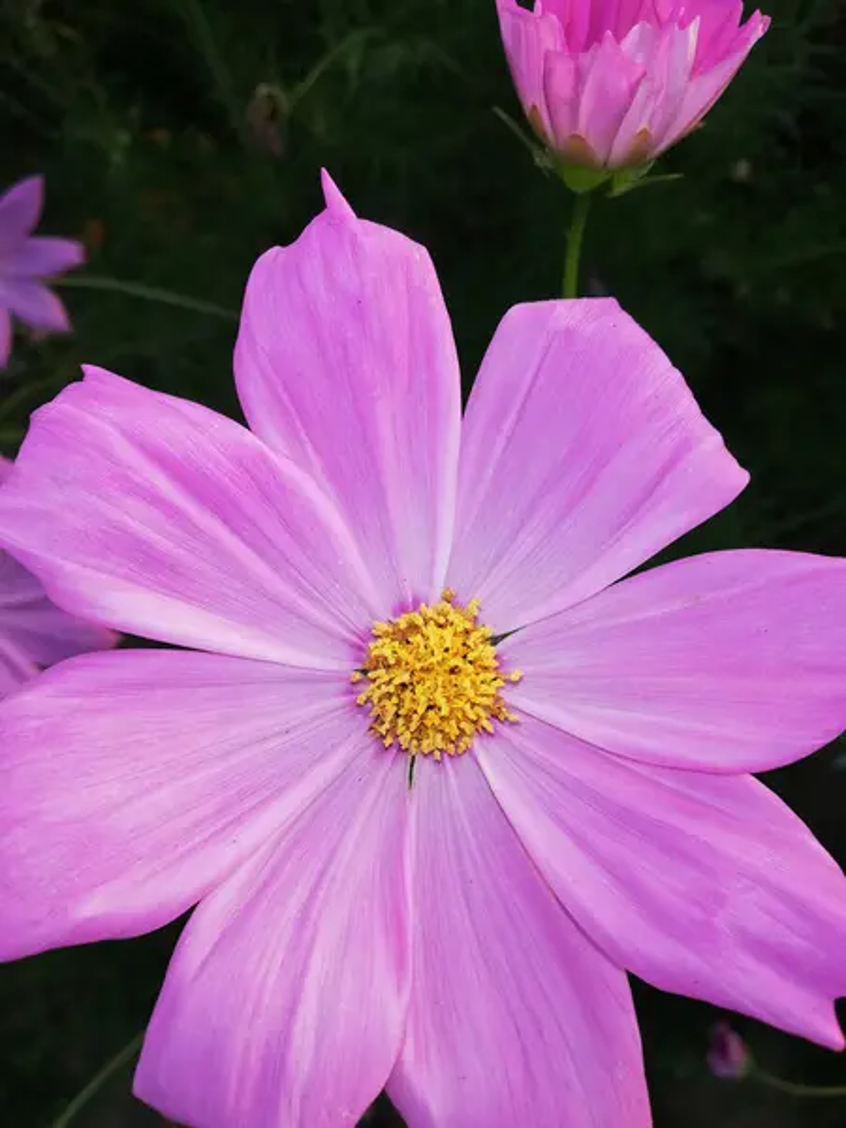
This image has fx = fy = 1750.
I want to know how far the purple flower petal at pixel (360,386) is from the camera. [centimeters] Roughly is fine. around 14 cm
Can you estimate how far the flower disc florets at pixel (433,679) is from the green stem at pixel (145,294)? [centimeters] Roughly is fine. around 9 cm
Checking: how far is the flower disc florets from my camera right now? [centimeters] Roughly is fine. around 14 cm
